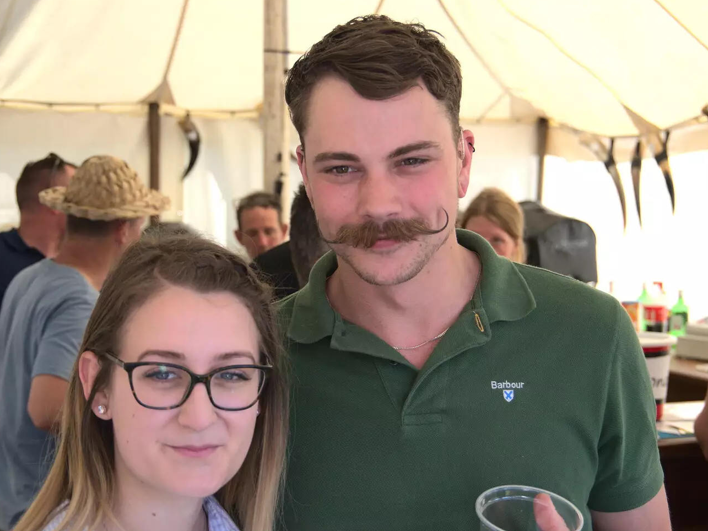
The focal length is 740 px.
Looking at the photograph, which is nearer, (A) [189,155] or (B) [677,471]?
(B) [677,471]

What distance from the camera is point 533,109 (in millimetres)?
8259

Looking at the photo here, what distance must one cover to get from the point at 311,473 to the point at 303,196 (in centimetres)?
181

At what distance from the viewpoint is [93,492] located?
130 centimetres

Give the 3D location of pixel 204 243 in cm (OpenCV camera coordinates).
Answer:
(-30, -4, 148)

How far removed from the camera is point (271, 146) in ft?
15.4

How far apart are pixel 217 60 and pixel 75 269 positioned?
18.0 ft

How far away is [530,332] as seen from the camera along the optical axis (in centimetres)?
143

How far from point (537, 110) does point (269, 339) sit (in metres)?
7.47

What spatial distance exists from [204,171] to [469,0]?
3.23 m

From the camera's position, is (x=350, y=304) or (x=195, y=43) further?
(x=195, y=43)

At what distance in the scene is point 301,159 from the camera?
1.52 metres

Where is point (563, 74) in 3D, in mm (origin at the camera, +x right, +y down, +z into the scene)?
(1988, -1808, 7021)

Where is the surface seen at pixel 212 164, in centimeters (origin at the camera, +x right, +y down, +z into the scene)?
(-151, -108, 797)

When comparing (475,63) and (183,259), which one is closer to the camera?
(183,259)

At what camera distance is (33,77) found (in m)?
7.35

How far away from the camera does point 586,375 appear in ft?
4.59

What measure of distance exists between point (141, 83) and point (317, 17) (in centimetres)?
195

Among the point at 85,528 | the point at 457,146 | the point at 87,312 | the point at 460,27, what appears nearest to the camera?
the point at 85,528

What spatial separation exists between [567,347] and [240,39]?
6.59 meters

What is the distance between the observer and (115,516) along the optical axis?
130 centimetres

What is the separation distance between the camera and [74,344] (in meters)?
2.32

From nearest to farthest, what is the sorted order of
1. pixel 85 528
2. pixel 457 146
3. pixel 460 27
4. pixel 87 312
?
pixel 85 528, pixel 457 146, pixel 87 312, pixel 460 27
